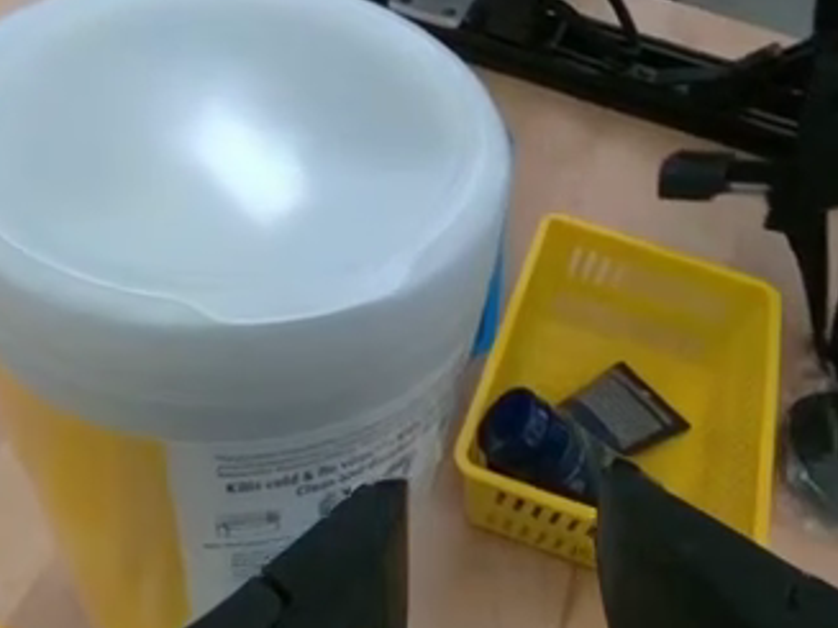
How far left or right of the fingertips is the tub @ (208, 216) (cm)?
Left: 4.3 centimeters.
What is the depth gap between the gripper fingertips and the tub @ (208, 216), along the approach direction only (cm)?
3.3 centimeters.
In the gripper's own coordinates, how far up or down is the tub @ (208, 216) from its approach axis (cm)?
Up: 3.1 centimeters.
